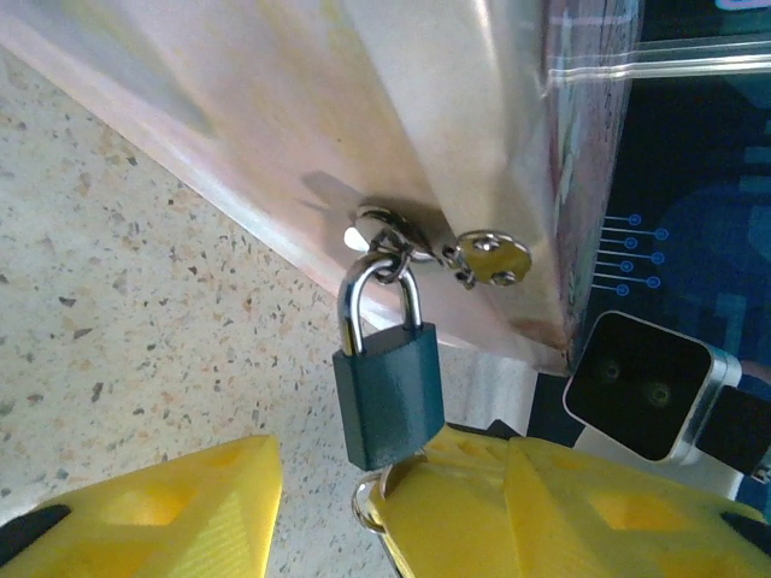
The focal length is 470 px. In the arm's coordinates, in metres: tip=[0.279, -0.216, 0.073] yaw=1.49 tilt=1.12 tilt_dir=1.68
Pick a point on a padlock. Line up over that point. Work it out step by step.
Padlock: pixel (387, 391)
Spot straight below the gripper: (174, 388)
Error right in the image ≈ 0.003 m
Error up in the image ≈ 0.013 m
Image right, in the arm's axes = (cos(yaw), sin(yaw)) = (cos(1.49), sin(1.49)) = (0.081, 0.997)
Image up, in the arm's axes = (-sin(yaw), cos(yaw)) = (-0.997, 0.081)
Move = error right × image right + error up × image up = 0.003 × (0.081, 0.997) + 0.013 × (-0.997, 0.081) = (-0.013, 0.004) m
New position = tip + move = (0.279, -0.216) + (-0.013, 0.004) = (0.266, -0.212) m
Length of the move = √((-0.013)² + 0.004²) = 0.014 m
Lined up before moving (within 0.02 m)? 0.014 < 0.02, so yes
